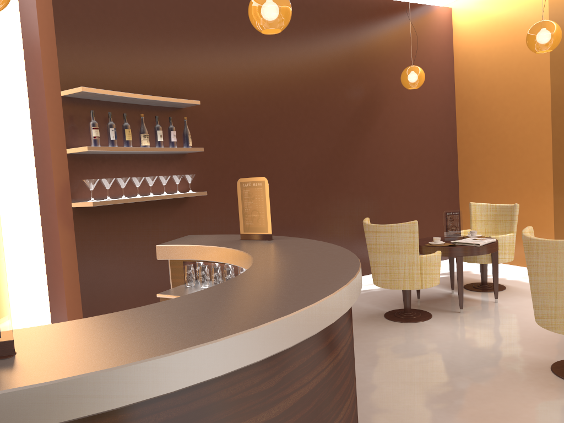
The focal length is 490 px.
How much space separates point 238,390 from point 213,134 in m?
3.99

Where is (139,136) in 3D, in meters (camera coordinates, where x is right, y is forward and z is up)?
(-1.26, 4.30, 0.66)

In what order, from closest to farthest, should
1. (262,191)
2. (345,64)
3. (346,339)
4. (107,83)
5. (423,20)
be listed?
1. (346,339)
2. (262,191)
3. (107,83)
4. (345,64)
5. (423,20)

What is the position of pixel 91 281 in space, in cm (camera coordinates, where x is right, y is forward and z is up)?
(-156, 399, -57)

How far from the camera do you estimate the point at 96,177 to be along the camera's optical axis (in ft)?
13.3

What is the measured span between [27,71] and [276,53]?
2.65m

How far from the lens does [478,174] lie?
700 centimetres

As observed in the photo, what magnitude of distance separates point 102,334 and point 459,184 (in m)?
6.79

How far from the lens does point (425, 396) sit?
3229mm

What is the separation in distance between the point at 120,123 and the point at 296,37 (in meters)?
2.61

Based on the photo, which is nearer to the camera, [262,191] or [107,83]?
[262,191]

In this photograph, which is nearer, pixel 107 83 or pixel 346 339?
pixel 346 339

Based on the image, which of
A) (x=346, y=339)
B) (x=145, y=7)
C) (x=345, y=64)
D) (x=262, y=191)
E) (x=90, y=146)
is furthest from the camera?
(x=345, y=64)

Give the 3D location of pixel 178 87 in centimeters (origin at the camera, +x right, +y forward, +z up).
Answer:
(-101, 478, 121)

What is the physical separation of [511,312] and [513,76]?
10.5 feet

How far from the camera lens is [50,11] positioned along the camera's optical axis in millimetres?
3757

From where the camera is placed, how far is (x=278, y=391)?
4.91 feet

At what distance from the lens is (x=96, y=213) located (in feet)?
13.3

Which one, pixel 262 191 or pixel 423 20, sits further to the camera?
pixel 423 20

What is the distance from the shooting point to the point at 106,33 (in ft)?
13.6

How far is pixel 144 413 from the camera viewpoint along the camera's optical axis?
1212 millimetres

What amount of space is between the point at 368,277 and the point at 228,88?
10.6 ft

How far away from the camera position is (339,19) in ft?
20.4
